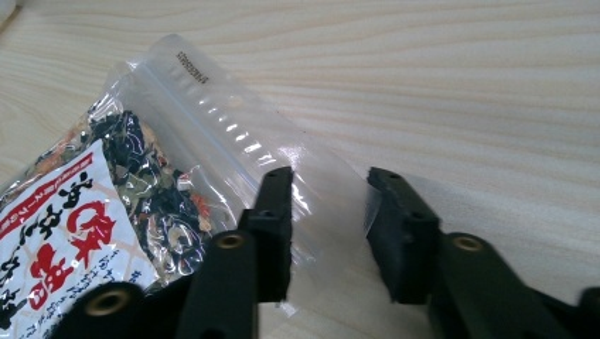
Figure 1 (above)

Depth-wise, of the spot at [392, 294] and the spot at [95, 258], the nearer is the spot at [392, 294].
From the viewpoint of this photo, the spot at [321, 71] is 15.0 centimeters away.
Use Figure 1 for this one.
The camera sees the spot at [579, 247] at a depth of 9.1 centimeters.
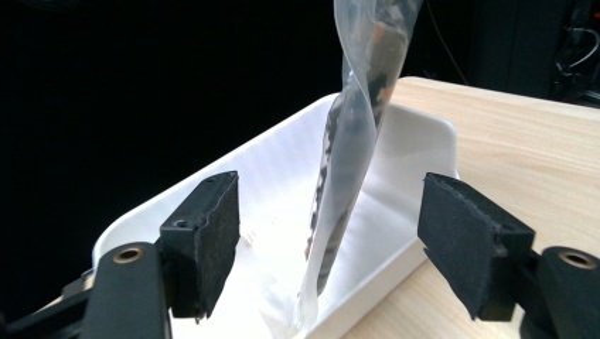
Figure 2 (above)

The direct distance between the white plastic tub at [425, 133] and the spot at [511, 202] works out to 9.9 centimeters.
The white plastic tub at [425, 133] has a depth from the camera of 22.9 centimeters.
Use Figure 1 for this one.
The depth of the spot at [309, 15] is 16.9 centimeters.
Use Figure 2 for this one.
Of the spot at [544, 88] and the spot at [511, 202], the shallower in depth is the spot at [511, 202].
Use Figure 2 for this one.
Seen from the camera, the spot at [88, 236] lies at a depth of 79.6 centimeters.
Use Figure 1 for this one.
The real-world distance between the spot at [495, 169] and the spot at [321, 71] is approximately 8.7 centimeters.
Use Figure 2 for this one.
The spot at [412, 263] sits 21.2 centimeters from the camera.
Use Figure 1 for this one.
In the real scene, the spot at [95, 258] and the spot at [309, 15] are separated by 15.9 centimeters, point to point.
